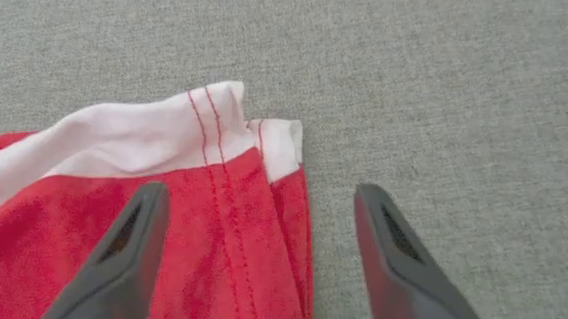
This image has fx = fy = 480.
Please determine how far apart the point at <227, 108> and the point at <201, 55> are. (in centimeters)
~4.8 cm
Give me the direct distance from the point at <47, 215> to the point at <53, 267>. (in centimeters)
~1.6 cm
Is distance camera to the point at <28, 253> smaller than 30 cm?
Yes
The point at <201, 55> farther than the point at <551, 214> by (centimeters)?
~4.0 cm
